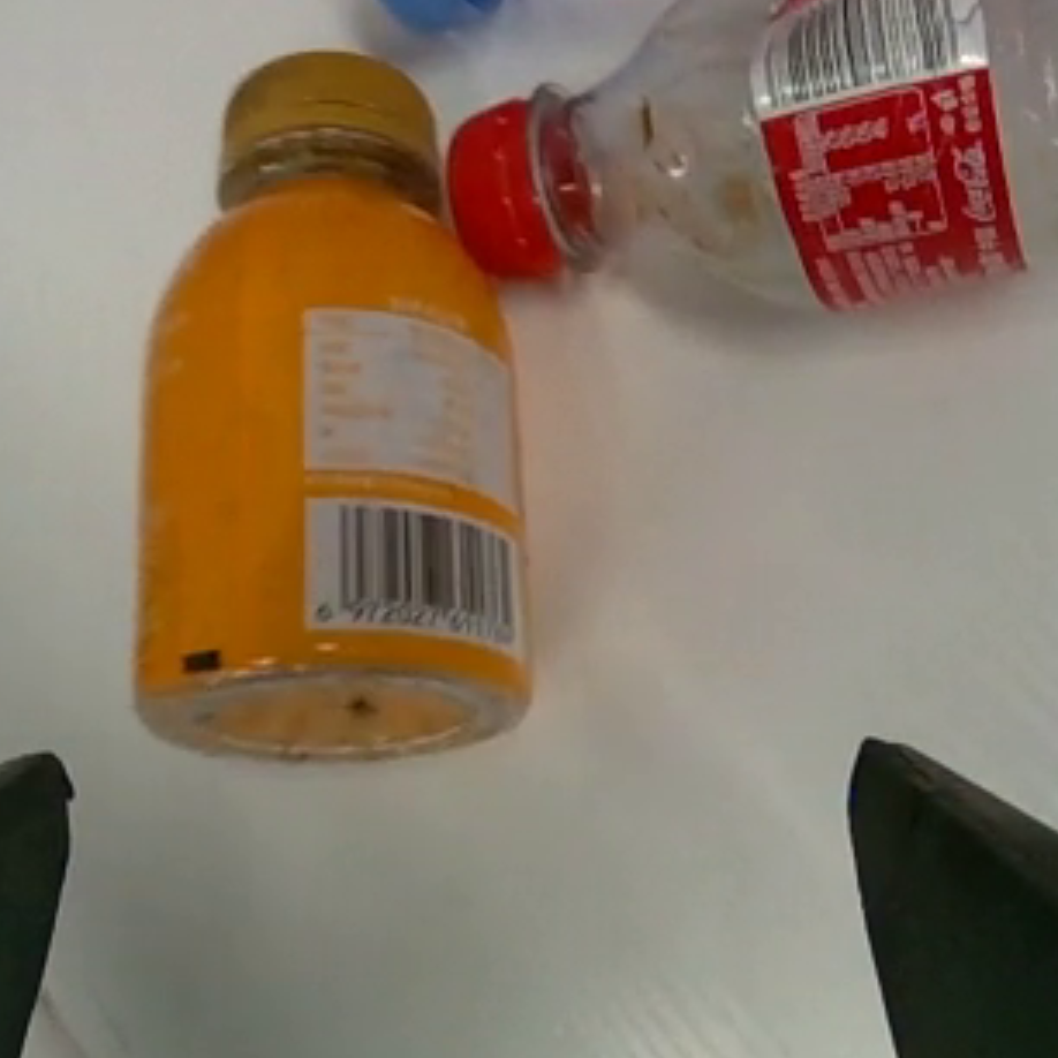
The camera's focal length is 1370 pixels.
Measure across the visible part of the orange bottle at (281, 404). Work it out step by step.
Real size ≈ 5.7 cm
Edges: (146, 404), (513, 404)
Apparent size = 513 - 146 = 367 px
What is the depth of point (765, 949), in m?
0.24
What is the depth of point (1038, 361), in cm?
22.6
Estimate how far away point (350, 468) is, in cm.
19.6
